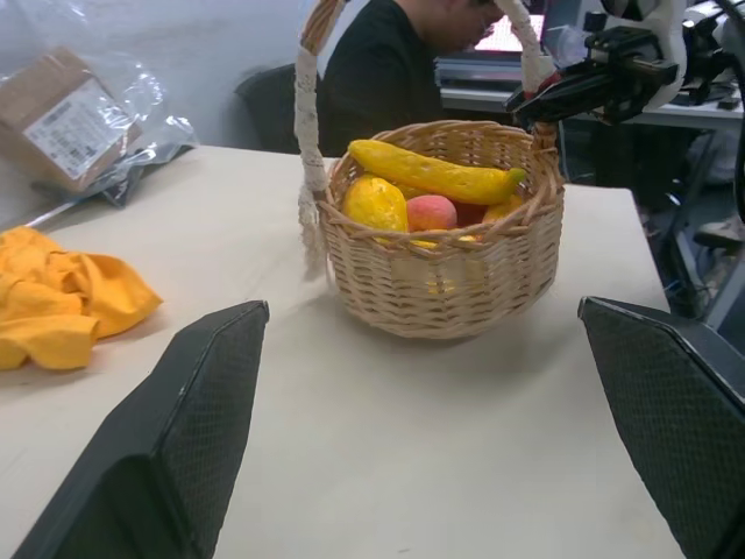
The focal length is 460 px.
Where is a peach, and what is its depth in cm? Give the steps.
Pixel: (431, 212)
Endpoints: (407, 214), (455, 210)
Apparent span = √((455 - 407)² + (214 - 210)²) = 48 px
Physical span ≈ 4.1 cm
Distance = focal length × physical span / apparent span = 460 × 4.1 / 48 = 39.3 cm
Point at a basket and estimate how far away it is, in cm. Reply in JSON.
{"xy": [438, 284], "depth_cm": 31.9}
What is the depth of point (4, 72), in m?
0.567
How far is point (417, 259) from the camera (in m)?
0.306
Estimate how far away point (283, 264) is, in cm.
49.7
